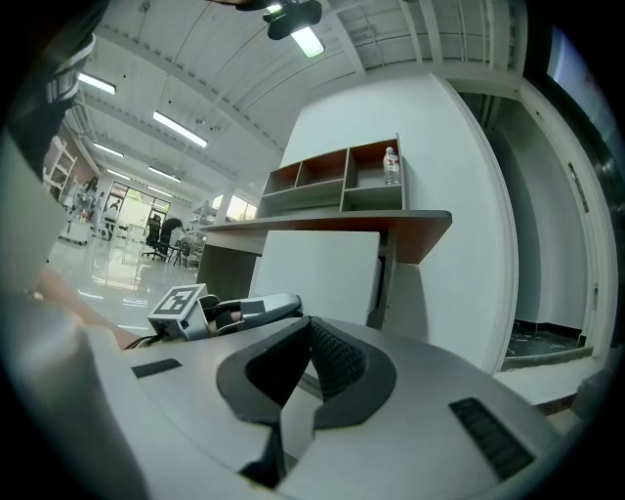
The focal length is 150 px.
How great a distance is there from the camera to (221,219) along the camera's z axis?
3.911 meters

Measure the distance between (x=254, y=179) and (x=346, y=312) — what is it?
13.483 feet

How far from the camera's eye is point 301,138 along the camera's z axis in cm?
114.4

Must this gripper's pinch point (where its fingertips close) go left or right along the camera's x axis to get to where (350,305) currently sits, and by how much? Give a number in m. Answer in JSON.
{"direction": "right", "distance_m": 0.051}

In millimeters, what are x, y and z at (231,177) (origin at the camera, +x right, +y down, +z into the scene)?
(-2289, -1949, 3679)

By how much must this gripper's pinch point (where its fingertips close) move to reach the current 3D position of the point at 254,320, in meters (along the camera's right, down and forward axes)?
(-0.059, 0.032, 0.045)

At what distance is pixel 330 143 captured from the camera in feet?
3.069

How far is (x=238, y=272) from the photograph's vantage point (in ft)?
2.798

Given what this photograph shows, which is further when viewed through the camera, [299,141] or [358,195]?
[299,141]

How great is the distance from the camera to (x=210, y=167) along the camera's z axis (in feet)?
10.271

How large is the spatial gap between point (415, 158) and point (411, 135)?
0.190 meters

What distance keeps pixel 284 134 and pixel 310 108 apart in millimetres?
1242

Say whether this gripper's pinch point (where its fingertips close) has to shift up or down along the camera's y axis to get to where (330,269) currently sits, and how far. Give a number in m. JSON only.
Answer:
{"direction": "up", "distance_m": 0.024}

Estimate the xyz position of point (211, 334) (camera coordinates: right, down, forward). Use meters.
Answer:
(-0.100, 0.088, 0.117)

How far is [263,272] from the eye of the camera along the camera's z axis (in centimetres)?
26.4

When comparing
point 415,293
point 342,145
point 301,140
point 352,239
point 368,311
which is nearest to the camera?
point 368,311

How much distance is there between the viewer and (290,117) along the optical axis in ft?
6.253

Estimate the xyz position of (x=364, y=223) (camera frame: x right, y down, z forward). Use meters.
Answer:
(0.087, -0.038, 0.238)

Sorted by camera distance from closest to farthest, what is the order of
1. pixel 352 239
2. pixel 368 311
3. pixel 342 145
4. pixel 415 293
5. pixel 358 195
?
pixel 368 311 < pixel 352 239 < pixel 415 293 < pixel 358 195 < pixel 342 145

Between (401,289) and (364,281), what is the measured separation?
0.508m

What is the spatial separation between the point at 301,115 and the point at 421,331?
2.018 meters

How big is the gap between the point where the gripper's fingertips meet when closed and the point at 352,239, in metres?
0.109

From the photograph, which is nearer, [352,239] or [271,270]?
[352,239]

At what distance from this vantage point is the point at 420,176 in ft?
1.916

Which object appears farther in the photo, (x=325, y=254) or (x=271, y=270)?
(x=271, y=270)

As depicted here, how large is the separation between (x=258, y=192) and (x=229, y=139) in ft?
5.043

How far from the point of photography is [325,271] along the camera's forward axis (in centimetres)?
18.8
